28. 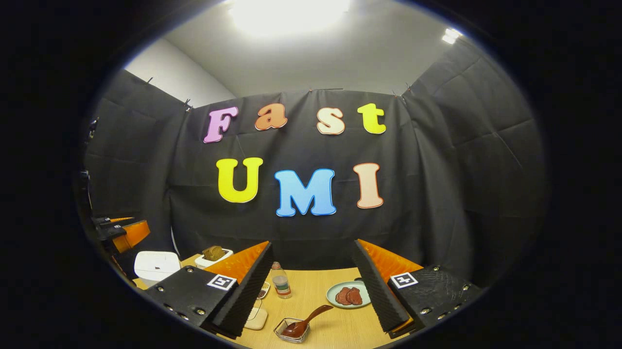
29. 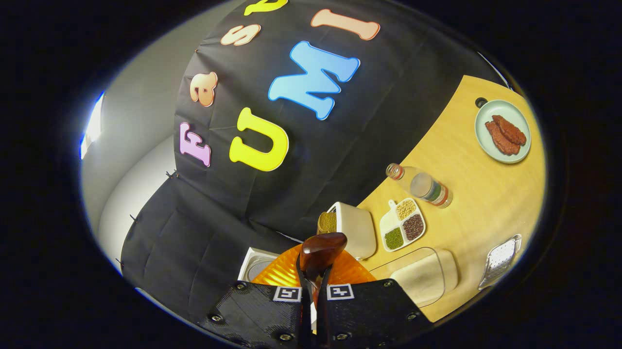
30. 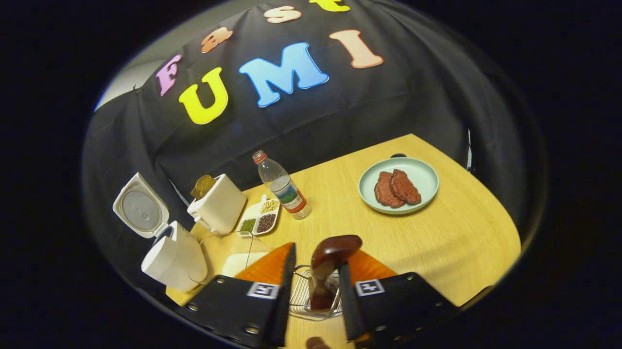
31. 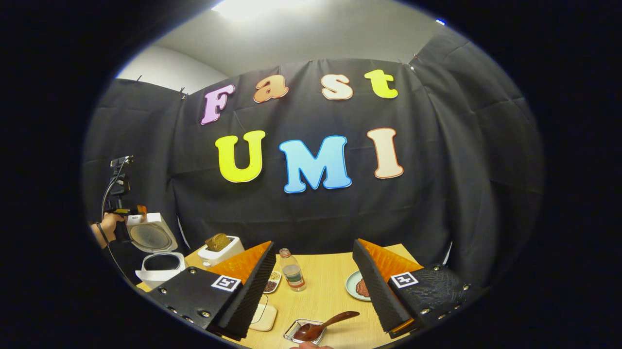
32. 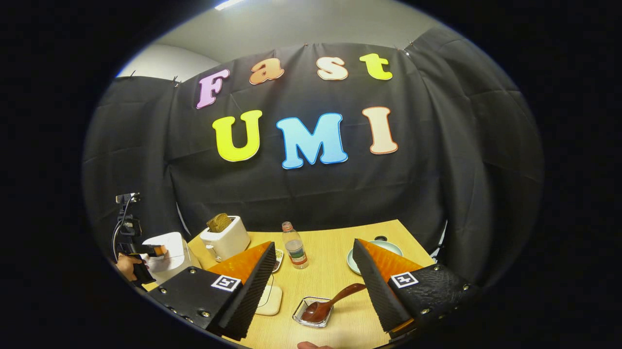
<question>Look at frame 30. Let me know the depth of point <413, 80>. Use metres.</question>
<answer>0.468</answer>
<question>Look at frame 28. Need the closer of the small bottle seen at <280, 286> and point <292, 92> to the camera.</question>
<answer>small bottle seen at <280, 286></answer>
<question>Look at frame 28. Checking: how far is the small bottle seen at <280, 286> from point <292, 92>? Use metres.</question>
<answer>1.402</answer>
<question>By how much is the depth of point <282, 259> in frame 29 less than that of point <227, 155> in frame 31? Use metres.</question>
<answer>0.715</answer>
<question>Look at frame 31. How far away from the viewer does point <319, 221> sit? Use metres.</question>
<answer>0.792</answer>
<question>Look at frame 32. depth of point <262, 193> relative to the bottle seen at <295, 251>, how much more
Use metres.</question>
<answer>0.407</answer>
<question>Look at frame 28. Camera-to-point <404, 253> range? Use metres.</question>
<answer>0.740</answer>
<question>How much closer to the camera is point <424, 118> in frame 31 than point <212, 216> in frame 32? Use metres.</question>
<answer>0.166</answer>
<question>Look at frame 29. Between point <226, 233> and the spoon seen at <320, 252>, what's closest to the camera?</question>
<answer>spoon seen at <320, 252></answer>
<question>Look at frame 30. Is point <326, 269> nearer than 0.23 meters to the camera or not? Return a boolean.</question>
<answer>true</answer>
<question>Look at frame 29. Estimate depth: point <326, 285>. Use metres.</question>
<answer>0.070</answer>
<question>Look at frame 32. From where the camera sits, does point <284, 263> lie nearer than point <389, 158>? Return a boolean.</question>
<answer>true</answer>
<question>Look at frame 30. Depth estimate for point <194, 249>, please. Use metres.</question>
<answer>0.334</answer>
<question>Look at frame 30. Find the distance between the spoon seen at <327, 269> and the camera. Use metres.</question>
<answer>0.095</answer>
